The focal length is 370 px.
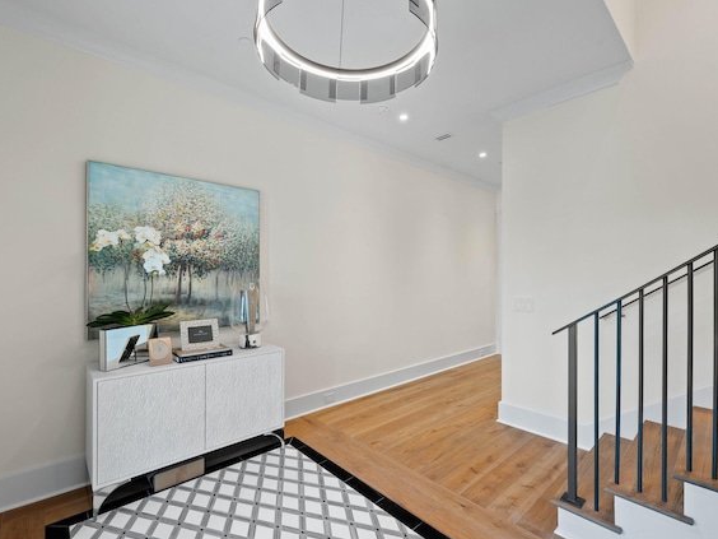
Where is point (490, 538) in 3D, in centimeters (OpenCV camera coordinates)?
(65, 132, 179)

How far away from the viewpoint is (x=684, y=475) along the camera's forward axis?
4.92 ft

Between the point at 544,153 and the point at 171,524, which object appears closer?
the point at 171,524

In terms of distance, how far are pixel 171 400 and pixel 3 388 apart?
0.84 metres

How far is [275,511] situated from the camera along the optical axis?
2.02 meters

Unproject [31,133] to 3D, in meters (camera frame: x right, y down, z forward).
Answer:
(-1.85, -0.77, 2.14)

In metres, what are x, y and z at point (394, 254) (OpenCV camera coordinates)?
(0.41, -0.17, 4.21)

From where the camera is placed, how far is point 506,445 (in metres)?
2.77

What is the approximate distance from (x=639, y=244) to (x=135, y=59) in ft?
11.9

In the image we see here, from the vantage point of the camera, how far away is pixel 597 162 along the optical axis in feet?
8.80

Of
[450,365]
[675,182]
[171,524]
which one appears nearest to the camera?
[171,524]

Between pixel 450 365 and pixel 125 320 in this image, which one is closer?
pixel 125 320

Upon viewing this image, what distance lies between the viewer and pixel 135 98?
8.15 feet

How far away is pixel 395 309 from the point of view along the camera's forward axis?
4234 millimetres

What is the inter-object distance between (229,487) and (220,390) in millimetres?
571

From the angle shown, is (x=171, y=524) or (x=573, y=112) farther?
(x=573, y=112)

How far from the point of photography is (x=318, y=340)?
11.4ft

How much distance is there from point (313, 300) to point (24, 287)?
6.49ft

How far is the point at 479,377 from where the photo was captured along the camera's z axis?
449 cm

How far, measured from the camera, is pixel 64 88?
224 cm

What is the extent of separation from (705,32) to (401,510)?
3.46 meters

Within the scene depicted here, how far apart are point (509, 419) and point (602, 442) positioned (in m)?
0.82

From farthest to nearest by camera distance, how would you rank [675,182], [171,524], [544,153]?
[544,153] → [675,182] → [171,524]
